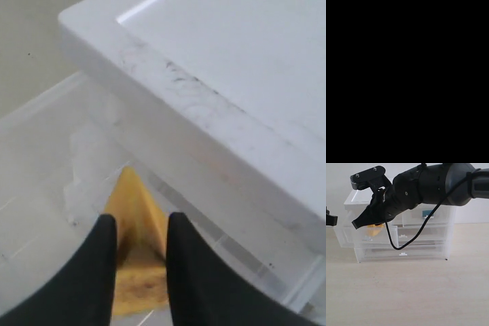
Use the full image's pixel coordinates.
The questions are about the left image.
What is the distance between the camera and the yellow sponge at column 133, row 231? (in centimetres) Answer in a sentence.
It's 11.0 cm away.
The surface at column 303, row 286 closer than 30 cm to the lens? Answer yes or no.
Yes.
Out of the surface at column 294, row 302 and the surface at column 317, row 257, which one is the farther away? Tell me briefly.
Looks like the surface at column 294, row 302.
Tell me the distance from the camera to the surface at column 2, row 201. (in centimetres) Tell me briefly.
33.3 cm or so.
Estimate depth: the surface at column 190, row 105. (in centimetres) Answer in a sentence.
It's about 13.2 cm away.
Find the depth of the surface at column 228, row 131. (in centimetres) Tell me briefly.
12.8 cm, roughly.
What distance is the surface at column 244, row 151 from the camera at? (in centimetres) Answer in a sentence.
It's roughly 12.5 cm from the lens.
